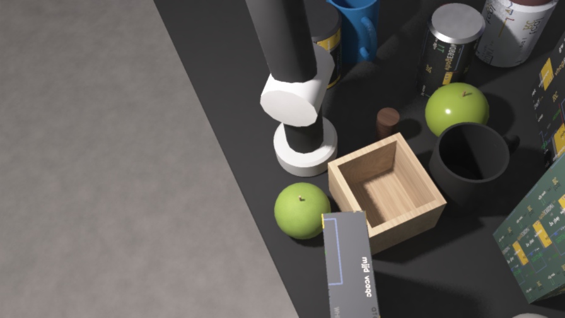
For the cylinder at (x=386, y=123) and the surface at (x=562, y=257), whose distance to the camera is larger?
I think the cylinder at (x=386, y=123).
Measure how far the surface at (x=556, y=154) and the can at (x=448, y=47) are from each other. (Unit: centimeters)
The distance is about 18.1 cm.
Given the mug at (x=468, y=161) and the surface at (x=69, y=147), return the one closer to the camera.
It looks like the mug at (x=468, y=161) is nearer.
